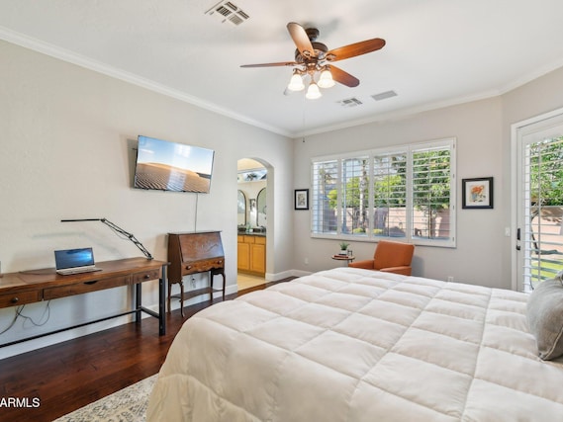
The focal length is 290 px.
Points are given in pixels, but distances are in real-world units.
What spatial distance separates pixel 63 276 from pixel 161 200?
4.76 feet

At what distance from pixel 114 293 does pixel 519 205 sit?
486 cm

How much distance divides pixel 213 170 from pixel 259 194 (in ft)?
10.1

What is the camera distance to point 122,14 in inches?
91.4

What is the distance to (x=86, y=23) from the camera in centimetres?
245

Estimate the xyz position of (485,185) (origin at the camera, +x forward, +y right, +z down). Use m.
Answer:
(3.79, 2.74, -0.34)

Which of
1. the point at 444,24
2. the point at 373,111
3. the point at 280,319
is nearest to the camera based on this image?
the point at 280,319

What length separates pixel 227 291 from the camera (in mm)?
4594

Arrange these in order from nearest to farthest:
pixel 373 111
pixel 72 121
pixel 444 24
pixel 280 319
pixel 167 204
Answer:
1. pixel 280 319
2. pixel 444 24
3. pixel 72 121
4. pixel 167 204
5. pixel 373 111

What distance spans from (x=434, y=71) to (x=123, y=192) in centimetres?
384

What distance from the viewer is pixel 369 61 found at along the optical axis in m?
2.99

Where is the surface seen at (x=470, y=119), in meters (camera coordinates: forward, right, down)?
(3.91, 2.62, -1.27)

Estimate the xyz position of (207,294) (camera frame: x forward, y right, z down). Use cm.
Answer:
(419, -108, 122)

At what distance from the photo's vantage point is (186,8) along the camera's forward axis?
7.35ft

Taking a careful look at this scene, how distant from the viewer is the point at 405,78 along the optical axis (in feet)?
11.1

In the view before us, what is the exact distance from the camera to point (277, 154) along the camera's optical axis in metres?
5.48

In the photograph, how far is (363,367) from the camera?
1.10 metres

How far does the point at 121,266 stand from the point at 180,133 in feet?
6.27

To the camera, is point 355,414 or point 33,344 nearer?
point 355,414

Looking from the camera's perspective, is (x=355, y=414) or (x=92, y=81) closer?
(x=355, y=414)

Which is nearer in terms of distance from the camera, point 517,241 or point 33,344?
point 33,344

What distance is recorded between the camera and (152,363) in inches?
100

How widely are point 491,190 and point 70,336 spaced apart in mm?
5257
